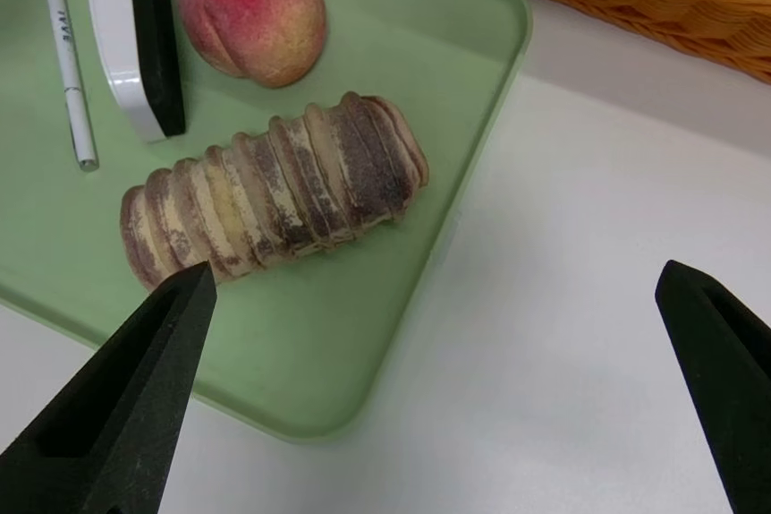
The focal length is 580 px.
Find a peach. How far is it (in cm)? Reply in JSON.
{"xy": [254, 18], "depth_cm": 26.2}
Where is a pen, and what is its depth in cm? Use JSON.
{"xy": [79, 112], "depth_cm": 32.4}
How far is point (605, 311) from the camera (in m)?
0.287
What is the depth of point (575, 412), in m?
0.281
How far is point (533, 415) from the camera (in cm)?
28.3
